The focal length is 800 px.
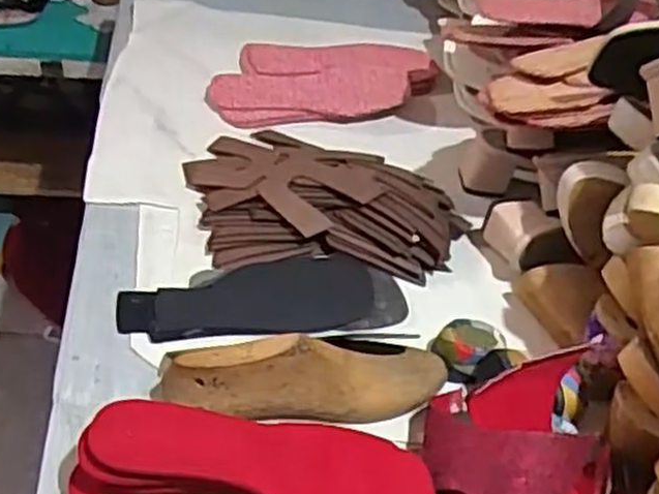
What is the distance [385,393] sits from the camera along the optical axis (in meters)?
0.678

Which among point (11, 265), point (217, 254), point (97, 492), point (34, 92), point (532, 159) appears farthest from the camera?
point (34, 92)

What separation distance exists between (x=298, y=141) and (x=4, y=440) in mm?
900

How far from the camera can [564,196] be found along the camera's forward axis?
2.468ft

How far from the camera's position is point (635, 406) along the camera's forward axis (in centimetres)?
64.1

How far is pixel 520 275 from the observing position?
80.2 cm

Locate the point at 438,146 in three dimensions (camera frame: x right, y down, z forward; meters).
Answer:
(0.131, -0.123, 1.013)

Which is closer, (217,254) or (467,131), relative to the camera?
(217,254)

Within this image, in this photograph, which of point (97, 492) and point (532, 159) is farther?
point (532, 159)

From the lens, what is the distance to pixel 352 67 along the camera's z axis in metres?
1.060

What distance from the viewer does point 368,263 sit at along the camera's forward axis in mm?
810

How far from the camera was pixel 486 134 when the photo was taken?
35.48 inches

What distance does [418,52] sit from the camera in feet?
3.645

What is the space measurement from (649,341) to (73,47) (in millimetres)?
1031

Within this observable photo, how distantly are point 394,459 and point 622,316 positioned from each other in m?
0.244

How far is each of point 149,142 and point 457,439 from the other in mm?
497

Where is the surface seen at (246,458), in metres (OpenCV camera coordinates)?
(-0.059, 0.151, 0.562)

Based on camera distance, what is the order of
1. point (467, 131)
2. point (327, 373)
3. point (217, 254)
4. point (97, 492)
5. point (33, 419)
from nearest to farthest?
point (97, 492) → point (327, 373) → point (217, 254) → point (467, 131) → point (33, 419)

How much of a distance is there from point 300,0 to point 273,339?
0.729 metres

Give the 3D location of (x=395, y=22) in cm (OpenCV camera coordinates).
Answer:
(9.3, -32.5, 120.3)

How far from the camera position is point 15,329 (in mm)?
1624

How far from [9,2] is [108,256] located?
798 mm

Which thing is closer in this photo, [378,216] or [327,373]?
[327,373]
